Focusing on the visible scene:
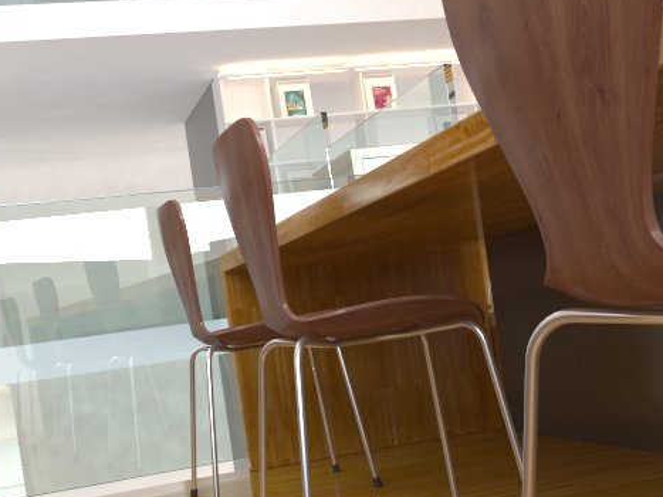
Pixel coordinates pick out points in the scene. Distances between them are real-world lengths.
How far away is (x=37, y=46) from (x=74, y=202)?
5.02 meters

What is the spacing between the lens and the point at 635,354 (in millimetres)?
2733

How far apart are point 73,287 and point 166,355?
12.1 inches

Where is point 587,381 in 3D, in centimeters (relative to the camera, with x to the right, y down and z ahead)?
(62, 32, 300)

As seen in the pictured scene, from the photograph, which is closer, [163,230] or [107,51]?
[163,230]

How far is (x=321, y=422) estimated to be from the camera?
357 cm

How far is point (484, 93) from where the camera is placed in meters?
1.06

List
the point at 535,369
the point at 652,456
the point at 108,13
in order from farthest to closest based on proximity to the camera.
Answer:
the point at 108,13 > the point at 652,456 > the point at 535,369

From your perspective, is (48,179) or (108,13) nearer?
(108,13)

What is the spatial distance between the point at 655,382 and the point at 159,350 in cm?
146

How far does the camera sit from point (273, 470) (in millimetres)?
3455

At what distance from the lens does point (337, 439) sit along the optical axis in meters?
3.57

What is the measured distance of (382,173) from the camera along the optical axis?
191cm

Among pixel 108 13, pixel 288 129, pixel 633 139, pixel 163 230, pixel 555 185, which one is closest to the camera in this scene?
pixel 633 139

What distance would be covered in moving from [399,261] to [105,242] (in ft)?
2.68

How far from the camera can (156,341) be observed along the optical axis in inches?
139

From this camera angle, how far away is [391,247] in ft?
11.1

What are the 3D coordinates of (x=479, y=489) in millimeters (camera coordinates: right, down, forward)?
(301, 493, 2542)

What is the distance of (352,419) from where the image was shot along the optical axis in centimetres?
359

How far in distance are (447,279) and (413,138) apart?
714 millimetres

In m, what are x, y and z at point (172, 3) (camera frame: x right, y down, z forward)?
(-0.99, -1.54, 8.31)

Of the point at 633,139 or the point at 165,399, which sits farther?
the point at 165,399

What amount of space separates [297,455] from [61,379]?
0.67m
